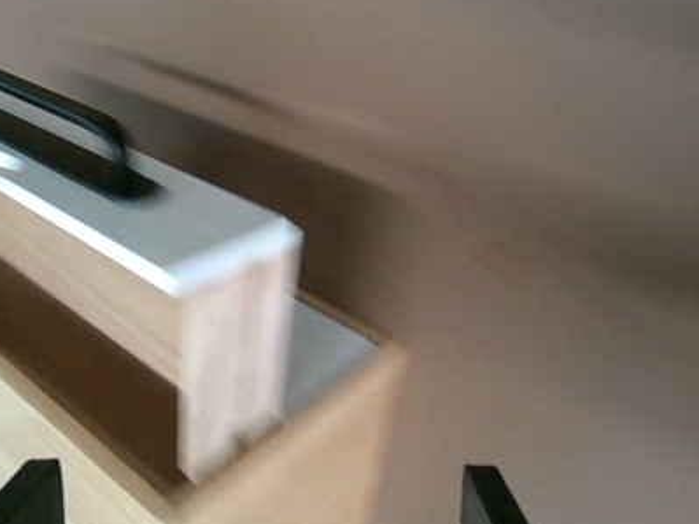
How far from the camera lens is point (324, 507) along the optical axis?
0.465 m

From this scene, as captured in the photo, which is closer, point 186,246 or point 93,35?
point 186,246

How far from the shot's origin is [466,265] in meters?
0.414

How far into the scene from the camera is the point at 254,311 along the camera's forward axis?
1.043ft

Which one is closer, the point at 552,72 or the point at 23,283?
the point at 552,72

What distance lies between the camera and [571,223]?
0.367 metres

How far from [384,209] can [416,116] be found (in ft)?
0.216

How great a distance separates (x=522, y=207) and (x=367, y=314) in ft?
0.473

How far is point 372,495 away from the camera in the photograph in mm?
541

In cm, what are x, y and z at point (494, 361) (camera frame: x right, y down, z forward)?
(8.9, 6.1, 42.8)

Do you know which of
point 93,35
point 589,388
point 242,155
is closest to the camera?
point 589,388

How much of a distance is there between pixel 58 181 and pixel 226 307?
0.346 ft

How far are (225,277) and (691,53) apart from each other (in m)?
0.229

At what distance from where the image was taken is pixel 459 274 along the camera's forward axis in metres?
0.419

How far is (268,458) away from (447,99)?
220mm

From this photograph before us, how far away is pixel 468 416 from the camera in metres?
0.456

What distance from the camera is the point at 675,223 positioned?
1.103 ft

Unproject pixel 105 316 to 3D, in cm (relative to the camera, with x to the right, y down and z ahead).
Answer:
(-16.4, 3.7, 45.0)

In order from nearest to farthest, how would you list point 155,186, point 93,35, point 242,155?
1. point 155,186
2. point 242,155
3. point 93,35

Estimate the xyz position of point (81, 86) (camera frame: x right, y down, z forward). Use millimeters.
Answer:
(-239, -156, 585)

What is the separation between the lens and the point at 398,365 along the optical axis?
1.559ft

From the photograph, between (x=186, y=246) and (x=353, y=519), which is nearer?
(x=186, y=246)

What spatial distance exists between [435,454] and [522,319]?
0.136 m
